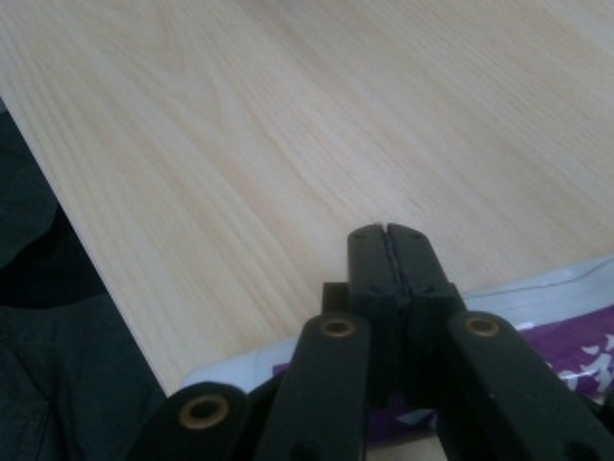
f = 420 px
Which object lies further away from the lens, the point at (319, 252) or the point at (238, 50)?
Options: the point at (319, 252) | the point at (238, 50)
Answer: the point at (238, 50)
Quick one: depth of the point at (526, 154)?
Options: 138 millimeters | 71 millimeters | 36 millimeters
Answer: 138 millimeters
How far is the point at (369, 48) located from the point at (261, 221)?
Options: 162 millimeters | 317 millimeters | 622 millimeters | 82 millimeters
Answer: 82 millimeters
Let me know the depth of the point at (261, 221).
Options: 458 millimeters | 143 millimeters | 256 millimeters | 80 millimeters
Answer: 143 millimeters
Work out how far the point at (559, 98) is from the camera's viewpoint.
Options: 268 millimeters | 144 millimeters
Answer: 144 millimeters
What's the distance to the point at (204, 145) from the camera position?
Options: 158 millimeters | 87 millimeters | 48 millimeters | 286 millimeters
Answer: 158 millimeters
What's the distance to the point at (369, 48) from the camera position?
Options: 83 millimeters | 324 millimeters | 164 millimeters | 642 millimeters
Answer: 164 millimeters
